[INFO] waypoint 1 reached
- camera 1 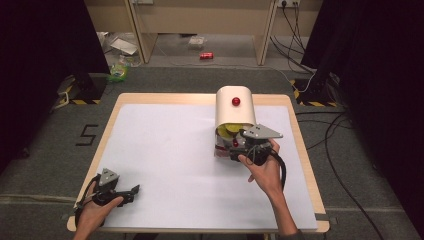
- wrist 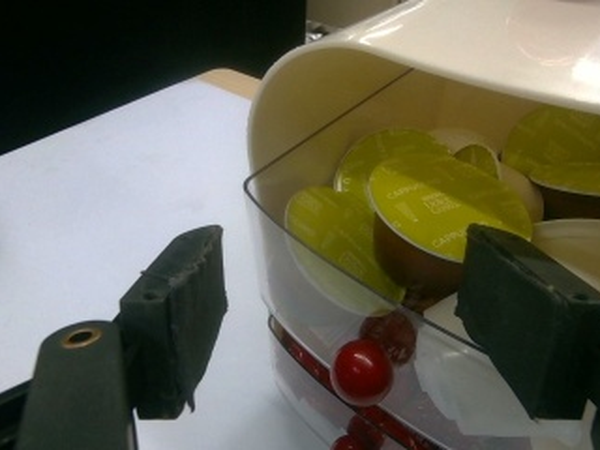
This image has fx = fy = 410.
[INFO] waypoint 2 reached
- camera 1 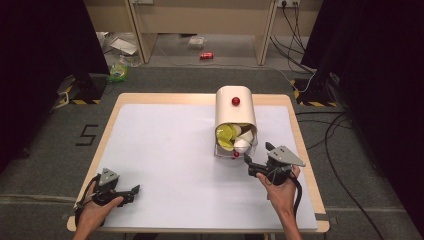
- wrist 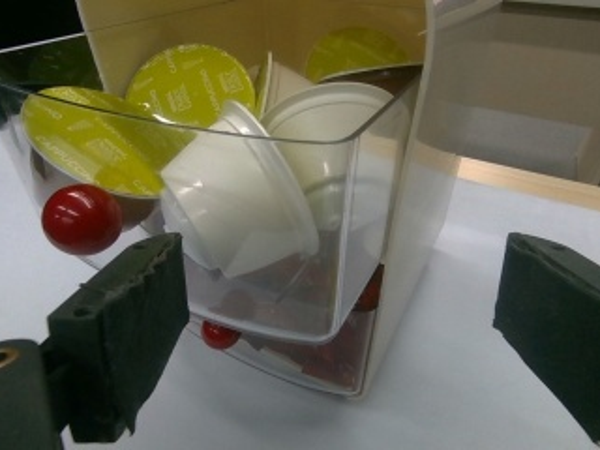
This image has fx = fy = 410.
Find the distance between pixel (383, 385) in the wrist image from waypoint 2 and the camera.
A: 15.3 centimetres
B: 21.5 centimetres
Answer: B
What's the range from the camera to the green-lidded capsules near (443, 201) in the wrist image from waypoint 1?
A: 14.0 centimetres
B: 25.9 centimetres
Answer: A
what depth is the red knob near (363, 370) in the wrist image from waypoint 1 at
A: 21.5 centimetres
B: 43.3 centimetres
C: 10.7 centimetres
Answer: C
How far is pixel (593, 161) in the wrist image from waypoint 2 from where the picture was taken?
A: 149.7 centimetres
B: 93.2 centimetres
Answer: A
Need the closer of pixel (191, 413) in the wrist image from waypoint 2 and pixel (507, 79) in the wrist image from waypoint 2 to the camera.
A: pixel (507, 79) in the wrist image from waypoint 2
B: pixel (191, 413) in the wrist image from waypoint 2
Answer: B
